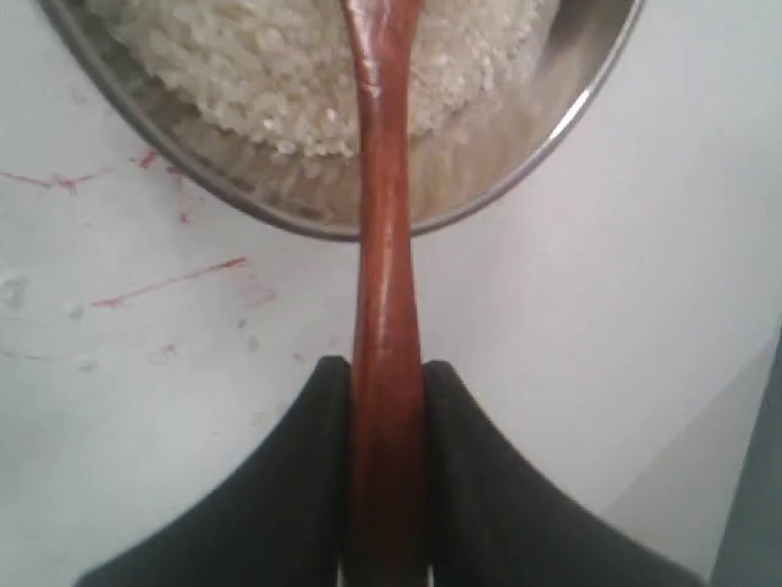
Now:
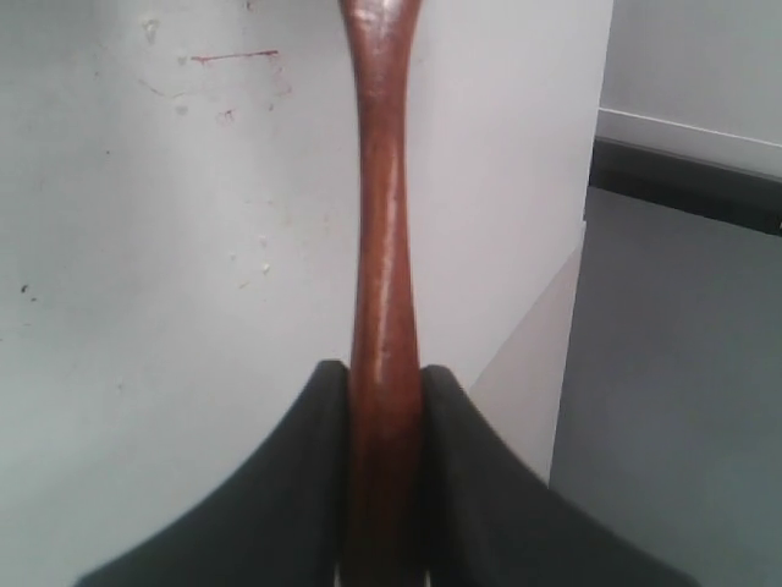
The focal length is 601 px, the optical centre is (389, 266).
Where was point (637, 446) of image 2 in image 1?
out of view
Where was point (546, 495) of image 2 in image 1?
on the gripper
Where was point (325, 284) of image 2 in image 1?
hidden
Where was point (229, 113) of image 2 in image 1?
[169, 348]
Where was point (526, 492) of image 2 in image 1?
on the gripper
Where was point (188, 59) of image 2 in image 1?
[87, 308]
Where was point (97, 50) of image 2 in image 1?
out of view
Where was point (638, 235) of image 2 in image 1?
out of view
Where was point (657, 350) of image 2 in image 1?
out of view
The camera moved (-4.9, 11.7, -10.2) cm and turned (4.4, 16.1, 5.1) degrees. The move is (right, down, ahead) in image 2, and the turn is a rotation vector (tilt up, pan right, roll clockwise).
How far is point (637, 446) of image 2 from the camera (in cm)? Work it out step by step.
Same point in image 1: out of view, so can't triangulate
Depth ≈ 118.1 cm
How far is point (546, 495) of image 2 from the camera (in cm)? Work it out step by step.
Same point in image 1: it moves with the camera, so can't triangulate
Depth ≈ 7.4 cm
